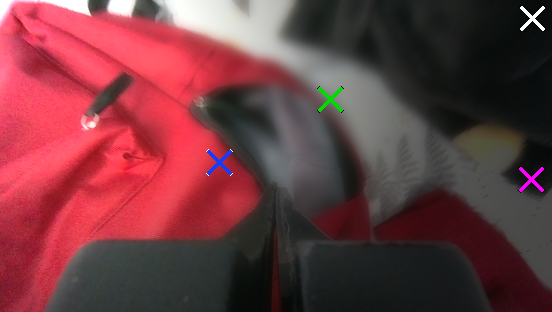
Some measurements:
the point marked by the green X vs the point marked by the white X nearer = The point marked by the white X.
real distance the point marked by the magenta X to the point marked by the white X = 3.7 inches.
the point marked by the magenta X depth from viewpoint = 6.3 inches.
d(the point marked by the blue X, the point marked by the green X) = 4.0 inches.
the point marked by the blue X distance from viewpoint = 7.7 inches.
